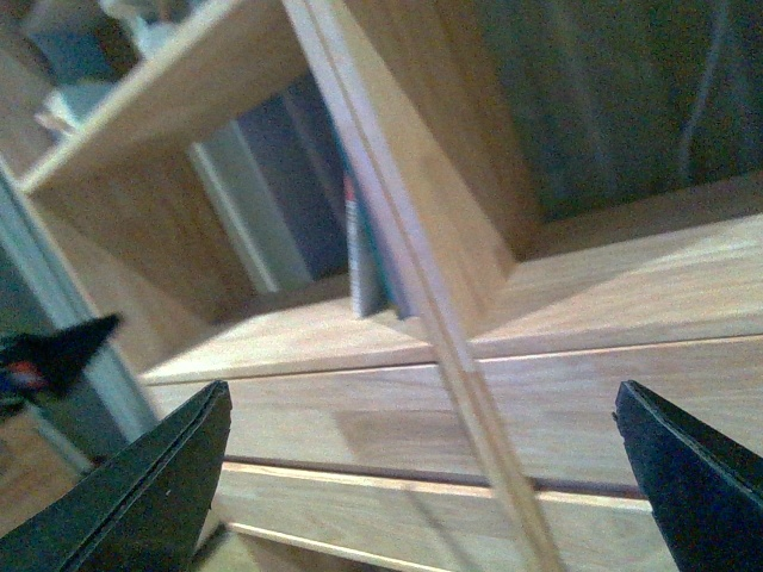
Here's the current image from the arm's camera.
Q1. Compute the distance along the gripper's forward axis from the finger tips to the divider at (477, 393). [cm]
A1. ~24.0 cm.

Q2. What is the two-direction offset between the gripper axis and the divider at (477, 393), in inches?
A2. Right 3.0 in / down 8.5 in.

